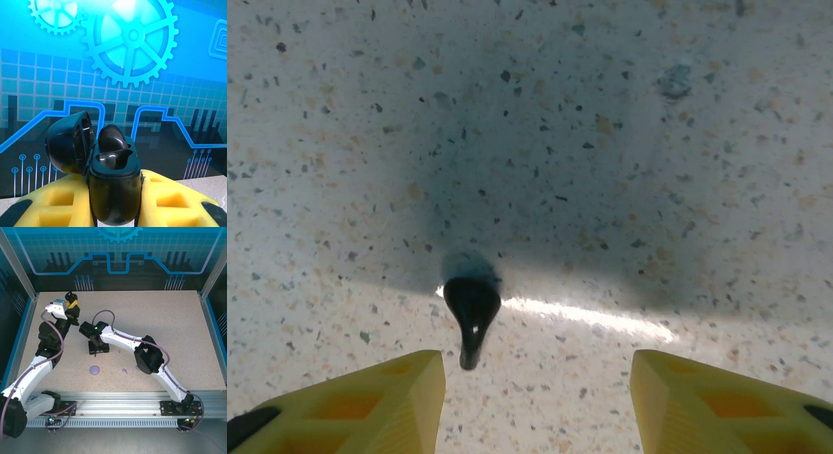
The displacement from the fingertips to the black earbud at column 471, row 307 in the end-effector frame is 2 centimetres left, 1 centimetre up and 1 centimetre forward.
